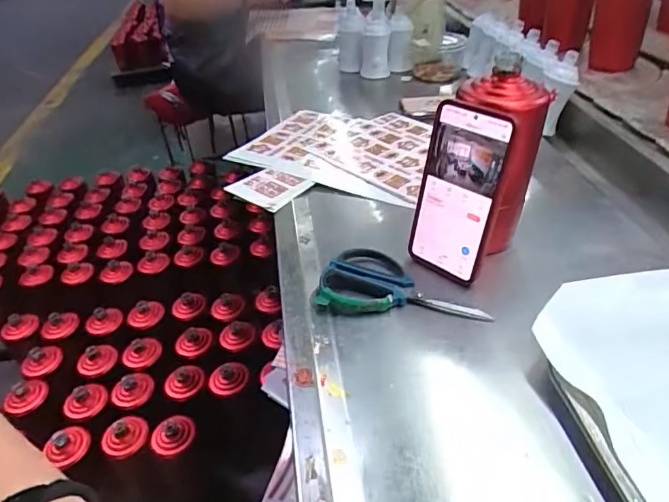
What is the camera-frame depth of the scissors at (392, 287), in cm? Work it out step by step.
Edges: (314, 306), (488, 314)
True span parallel to the image plane ≈ 17.2 cm
Apparent span = sqrt((488 - 314)^2 + (314 - 306)^2) = 174 px
Focal length ≈ 510 px
Depth = focal length * true span / apparent span = 510 * 17.2 / 174 = 50.4 cm
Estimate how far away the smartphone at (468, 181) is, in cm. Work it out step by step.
Edges: (482, 108), (435, 271)
True span parallel to the image plane ≈ 16.4 cm
Apparent span = sqrt((482 - 435)^2 + (271 - 108)^2) = 170 px
Depth = focal length * true span / apparent span = 510 * 16.4 / 170 = 49.2 cm
